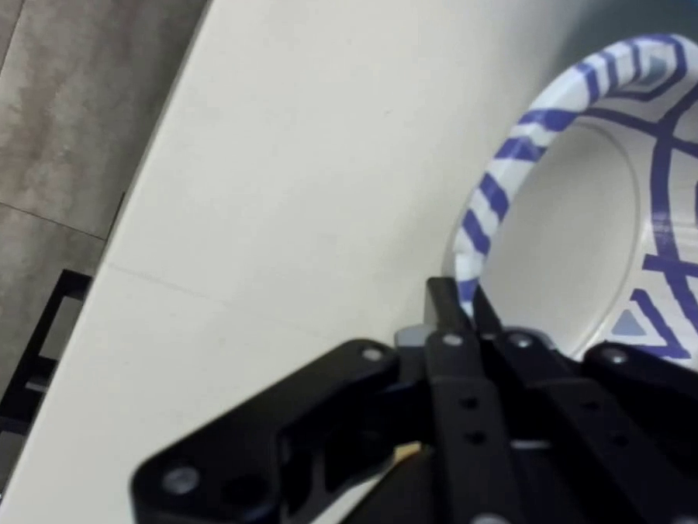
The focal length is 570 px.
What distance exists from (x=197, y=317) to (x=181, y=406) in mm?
49

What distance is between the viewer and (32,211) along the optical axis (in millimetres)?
1085

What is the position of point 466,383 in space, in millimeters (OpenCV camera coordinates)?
(21, 22, 103)

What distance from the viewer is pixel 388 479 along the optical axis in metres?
0.090

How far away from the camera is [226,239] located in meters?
0.245

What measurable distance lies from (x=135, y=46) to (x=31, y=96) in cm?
20.4

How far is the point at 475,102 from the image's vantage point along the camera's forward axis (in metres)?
0.246

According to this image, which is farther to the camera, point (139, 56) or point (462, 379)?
point (139, 56)

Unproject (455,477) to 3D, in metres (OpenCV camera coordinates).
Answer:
(0.014, 0.029, 0.077)

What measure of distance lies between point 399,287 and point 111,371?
138mm

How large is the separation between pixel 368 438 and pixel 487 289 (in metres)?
0.178

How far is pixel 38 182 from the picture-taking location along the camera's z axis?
1067 millimetres

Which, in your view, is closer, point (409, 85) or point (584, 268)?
point (409, 85)

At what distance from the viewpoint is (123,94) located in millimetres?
1036

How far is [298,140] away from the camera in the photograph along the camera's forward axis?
0.770ft

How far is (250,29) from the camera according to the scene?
0.214 meters

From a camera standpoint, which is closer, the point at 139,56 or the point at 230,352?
the point at 230,352
